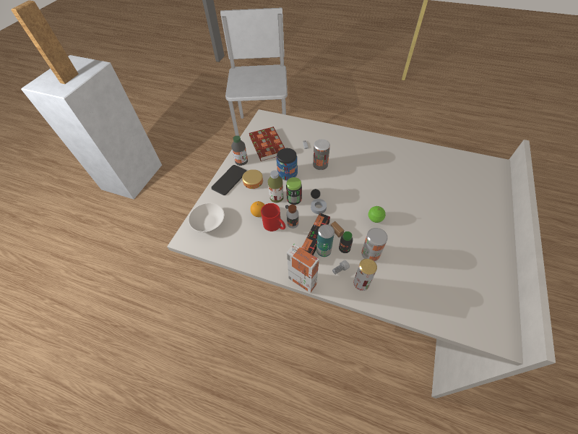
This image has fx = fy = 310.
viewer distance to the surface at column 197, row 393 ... 1.5 meters.
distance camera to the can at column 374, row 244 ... 1.0 meters.
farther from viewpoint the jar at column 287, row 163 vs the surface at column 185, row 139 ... The surface at column 185, row 139.
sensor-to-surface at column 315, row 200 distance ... 1.2 meters.
